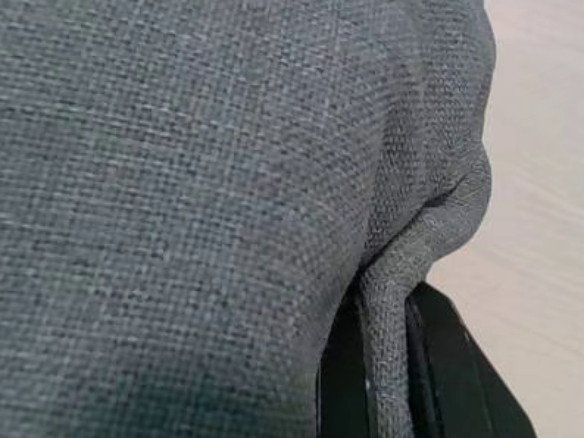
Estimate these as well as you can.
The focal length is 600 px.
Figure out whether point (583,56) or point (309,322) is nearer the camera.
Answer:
point (309,322)
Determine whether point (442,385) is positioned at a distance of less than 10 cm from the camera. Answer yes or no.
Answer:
yes
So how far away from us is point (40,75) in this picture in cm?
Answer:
6.5 cm
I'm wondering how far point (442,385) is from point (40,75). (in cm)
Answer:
5.7 cm
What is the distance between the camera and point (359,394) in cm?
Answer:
7.0 cm
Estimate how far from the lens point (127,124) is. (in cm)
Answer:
6.3 cm
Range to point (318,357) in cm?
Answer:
7.0 cm
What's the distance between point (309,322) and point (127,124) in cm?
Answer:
2.9 cm
